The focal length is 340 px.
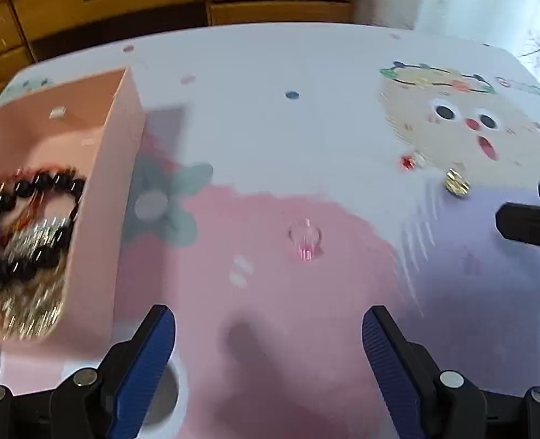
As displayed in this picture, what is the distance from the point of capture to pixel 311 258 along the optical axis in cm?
17.2

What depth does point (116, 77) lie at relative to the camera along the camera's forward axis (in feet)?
0.640

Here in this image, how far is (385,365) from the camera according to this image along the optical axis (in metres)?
0.090

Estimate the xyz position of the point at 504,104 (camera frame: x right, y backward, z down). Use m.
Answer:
(0.233, -0.259, -0.115)

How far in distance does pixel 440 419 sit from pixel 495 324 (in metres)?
0.121

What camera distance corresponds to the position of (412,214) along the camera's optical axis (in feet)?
0.615

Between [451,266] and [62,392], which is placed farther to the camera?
[451,266]

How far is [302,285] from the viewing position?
0.164 m

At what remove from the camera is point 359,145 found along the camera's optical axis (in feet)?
0.715

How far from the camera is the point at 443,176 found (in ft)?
0.668

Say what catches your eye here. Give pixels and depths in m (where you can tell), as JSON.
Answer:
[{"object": "black bead bracelet", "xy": [11, 227]}, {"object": "red stone", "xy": [410, 161], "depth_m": 0.210}, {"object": "pink stone", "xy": [306, 238], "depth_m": 0.179}, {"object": "pink box", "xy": [92, 205], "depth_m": 0.143}]

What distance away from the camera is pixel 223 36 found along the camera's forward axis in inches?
12.15

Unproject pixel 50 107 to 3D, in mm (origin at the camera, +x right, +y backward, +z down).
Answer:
(-164, -203, -85)

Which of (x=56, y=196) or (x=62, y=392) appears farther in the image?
(x=56, y=196)

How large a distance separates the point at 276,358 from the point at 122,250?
10.2cm

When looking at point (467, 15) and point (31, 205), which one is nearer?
point (31, 205)

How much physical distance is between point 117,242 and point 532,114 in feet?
1.262

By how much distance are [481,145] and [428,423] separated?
0.235m
